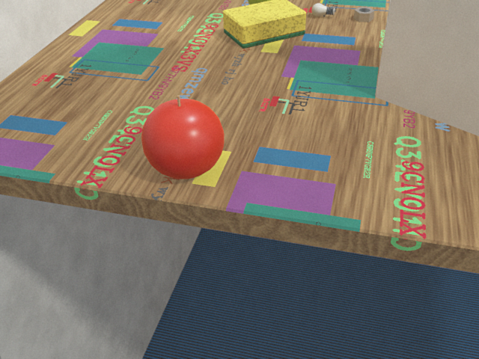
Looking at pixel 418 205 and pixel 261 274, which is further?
pixel 261 274

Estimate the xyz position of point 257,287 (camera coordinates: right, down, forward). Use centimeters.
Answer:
(5.0, 30.6, 147.2)

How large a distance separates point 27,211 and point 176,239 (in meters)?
0.705

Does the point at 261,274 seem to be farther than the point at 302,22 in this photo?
Yes

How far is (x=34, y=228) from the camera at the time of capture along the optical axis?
2.550ft

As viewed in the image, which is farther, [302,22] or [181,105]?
[302,22]

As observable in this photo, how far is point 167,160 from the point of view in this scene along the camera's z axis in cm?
45.6

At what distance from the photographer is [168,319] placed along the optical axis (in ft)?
4.575

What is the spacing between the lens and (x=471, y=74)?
51.3 cm

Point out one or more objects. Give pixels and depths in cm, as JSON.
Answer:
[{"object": "sponge", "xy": [263, 22], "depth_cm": 70.9}]

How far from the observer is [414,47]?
1.779 ft

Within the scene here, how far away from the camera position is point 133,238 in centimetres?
114.7

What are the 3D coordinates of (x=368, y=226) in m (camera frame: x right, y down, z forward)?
(0.109, 0.040, 0.438)

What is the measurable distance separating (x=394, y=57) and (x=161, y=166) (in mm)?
285

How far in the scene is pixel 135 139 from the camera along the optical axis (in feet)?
1.808

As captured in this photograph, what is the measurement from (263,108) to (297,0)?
0.350 metres

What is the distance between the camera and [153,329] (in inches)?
53.51

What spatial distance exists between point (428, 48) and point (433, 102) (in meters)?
0.059
